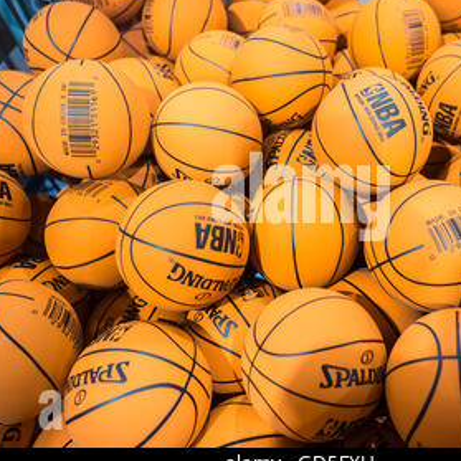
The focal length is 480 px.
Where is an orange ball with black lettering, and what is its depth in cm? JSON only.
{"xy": [314, 364], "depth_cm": 17.6}
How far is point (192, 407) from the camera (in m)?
0.190
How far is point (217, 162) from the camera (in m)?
0.233
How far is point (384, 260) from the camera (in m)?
0.205
